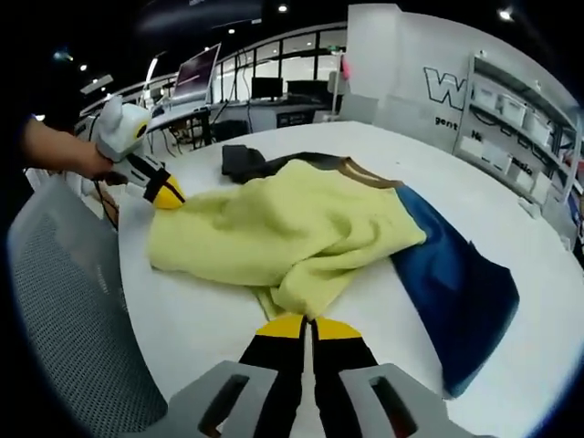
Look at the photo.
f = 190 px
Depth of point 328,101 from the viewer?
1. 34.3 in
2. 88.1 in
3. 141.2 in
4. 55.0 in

2. 88.1 in

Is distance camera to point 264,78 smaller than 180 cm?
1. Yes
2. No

2. No

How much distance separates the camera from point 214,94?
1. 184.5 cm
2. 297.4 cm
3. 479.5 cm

3. 479.5 cm

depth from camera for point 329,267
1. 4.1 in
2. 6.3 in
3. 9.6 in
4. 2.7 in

2. 6.3 in

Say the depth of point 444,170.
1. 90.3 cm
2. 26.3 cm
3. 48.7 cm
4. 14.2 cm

3. 48.7 cm

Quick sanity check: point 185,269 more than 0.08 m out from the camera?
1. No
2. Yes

2. Yes

